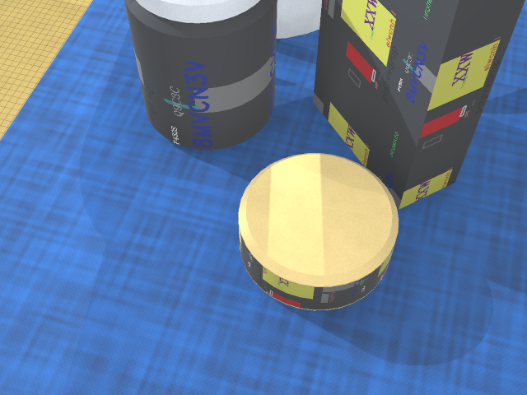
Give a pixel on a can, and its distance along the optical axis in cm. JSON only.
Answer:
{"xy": [317, 230], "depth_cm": 36.3}

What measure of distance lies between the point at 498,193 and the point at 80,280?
0.25 metres

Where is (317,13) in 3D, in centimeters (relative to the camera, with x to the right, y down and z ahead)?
(3.8, -12.8, 48.9)

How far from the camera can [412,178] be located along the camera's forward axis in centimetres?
39.0

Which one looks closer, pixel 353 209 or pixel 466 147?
pixel 353 209

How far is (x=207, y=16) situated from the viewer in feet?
1.15

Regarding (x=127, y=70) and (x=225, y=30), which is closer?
(x=225, y=30)

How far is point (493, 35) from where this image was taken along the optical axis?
321 mm

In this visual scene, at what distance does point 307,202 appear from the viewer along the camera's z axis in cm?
37.3

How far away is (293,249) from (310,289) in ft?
0.07

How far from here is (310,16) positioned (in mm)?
488

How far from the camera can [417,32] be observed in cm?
32.4

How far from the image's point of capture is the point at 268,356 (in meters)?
0.36

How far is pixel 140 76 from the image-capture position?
0.42m

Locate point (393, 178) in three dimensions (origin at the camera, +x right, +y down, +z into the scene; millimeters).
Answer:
(74, -11, 403)

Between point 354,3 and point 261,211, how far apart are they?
0.12m

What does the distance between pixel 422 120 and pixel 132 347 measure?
187mm

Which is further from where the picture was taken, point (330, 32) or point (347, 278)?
point (330, 32)
